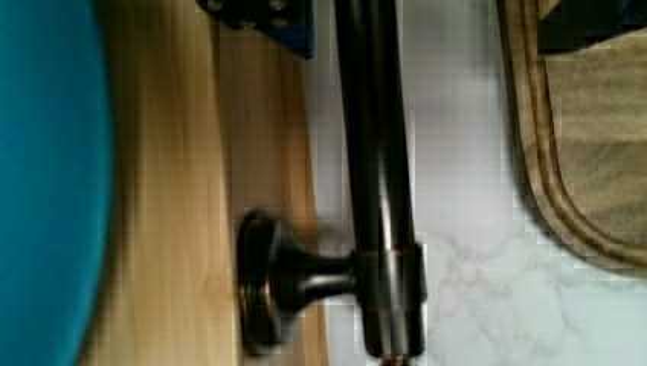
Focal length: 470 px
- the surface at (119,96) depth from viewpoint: 126 mm.
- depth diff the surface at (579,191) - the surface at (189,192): 93 mm.
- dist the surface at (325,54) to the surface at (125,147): 147 mm.
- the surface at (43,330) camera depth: 115 mm.
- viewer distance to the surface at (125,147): 126 mm.
